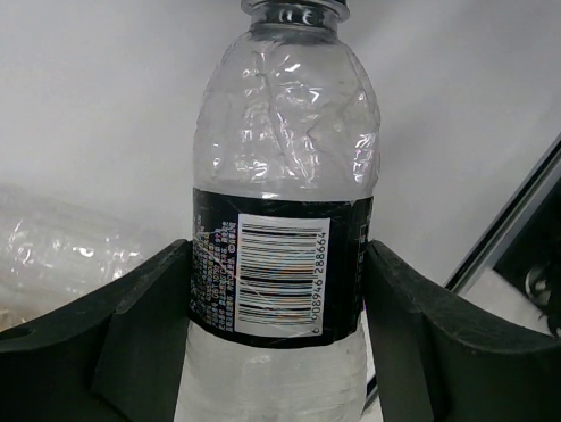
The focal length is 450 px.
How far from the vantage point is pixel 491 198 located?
0.363 m

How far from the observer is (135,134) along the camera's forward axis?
353mm

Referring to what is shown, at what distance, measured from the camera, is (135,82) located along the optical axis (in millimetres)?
366

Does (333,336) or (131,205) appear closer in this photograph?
(333,336)

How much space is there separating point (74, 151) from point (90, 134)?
0.059ft

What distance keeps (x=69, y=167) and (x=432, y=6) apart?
0.354m

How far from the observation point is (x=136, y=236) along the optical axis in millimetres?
278

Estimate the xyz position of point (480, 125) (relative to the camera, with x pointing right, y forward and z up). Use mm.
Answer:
(177, 383, 75)

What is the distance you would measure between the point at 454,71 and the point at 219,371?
0.368m

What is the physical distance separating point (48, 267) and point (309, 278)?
0.687 feet

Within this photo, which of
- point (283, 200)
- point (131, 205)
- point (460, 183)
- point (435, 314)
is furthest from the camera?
point (460, 183)

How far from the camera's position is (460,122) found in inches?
15.02

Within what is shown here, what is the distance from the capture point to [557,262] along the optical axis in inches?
13.63

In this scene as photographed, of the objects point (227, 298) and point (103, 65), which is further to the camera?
point (103, 65)

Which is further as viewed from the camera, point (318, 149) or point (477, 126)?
point (477, 126)

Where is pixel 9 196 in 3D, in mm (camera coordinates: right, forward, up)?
(-170, 284, 9)

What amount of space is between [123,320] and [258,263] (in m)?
0.042

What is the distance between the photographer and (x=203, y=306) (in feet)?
0.335

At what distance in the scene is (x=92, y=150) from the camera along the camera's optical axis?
13.64 inches

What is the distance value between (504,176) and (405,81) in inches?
4.69

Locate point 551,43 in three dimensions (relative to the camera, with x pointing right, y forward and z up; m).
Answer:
(0.264, 0.416, 0.163)

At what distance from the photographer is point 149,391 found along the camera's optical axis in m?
0.067

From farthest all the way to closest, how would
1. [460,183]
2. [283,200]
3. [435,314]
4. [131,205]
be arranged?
1. [460,183]
2. [131,205]
3. [283,200]
4. [435,314]
